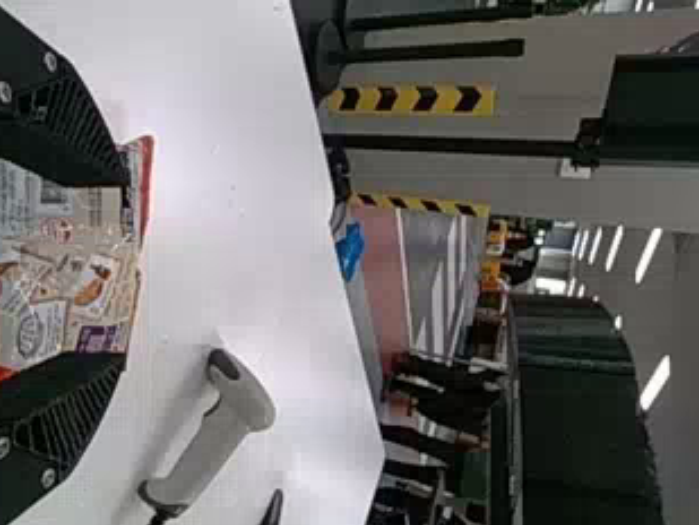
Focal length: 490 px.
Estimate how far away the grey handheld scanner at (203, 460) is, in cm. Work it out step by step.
Actual span ≈ 14.7 cm
Opposite edges: (174, 516), (250, 372)
Span in the image = √((250 − 174)² + (516 − 372)²) = 163 px
Distance = focal length × actual span / span in the image = 490 × 14.7 / 163 = 44.2 cm
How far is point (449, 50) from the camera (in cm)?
208.5
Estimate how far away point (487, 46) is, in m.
2.01
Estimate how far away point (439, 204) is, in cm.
269.5
